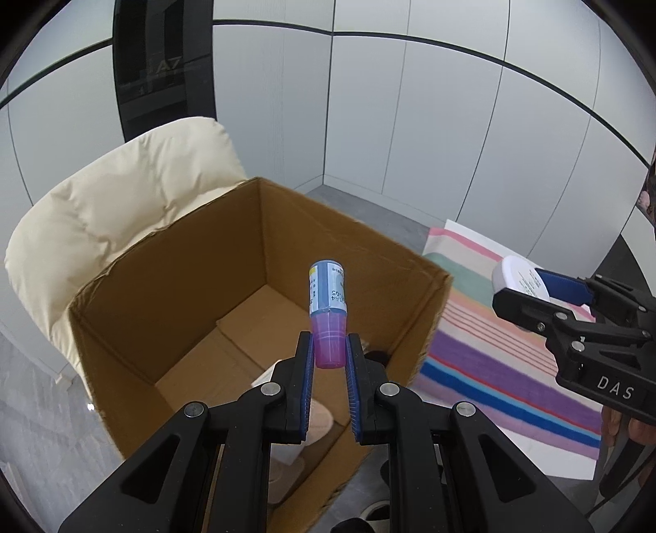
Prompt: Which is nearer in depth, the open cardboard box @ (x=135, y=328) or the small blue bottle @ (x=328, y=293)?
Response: The small blue bottle is nearer the lens.

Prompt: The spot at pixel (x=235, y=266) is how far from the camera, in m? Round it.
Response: It's 0.37 meters away.

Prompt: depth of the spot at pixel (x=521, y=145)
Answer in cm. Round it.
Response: About 77 centimeters.

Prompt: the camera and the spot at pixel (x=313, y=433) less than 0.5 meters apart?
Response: yes

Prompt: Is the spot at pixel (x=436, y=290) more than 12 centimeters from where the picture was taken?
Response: yes

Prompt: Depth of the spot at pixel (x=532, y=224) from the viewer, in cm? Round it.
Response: That's 94 centimeters.

